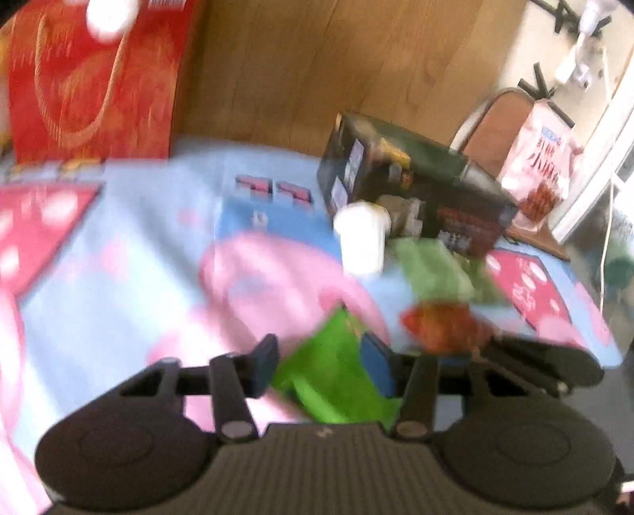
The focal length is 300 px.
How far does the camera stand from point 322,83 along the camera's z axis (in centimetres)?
32.3

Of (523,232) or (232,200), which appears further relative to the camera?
(523,232)

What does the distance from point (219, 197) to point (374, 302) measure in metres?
0.153

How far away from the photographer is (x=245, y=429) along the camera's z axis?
0.199ft

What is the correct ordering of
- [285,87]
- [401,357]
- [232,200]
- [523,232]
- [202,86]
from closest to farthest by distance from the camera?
[401,357]
[232,200]
[202,86]
[285,87]
[523,232]

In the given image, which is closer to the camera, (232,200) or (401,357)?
(401,357)

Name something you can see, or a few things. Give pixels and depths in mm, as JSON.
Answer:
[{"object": "cartoon-print cloth", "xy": [119, 246], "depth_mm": 163}, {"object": "wooden panel", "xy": [301, 67], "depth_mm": 301}, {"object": "bright green snack packet", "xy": [329, 380], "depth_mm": 141}]

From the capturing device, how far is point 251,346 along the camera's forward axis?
155mm

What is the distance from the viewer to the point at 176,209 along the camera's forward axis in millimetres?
207

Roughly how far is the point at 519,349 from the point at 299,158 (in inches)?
12.09

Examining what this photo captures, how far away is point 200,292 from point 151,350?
0.046m

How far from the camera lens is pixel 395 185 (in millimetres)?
224

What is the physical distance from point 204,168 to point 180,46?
12.5cm

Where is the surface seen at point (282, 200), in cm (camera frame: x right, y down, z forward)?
(-3.8, -6.6, 26.2)

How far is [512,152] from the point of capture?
1.290 ft

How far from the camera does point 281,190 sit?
0.895ft

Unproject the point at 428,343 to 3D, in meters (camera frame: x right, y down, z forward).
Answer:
(0.073, 0.049, 0.195)

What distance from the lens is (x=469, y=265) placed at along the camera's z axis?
29.0 cm
